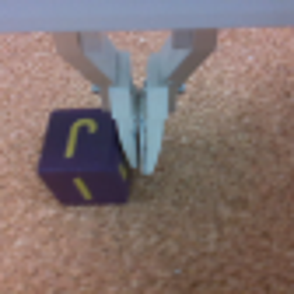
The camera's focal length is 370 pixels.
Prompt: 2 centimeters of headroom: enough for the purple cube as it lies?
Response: No.

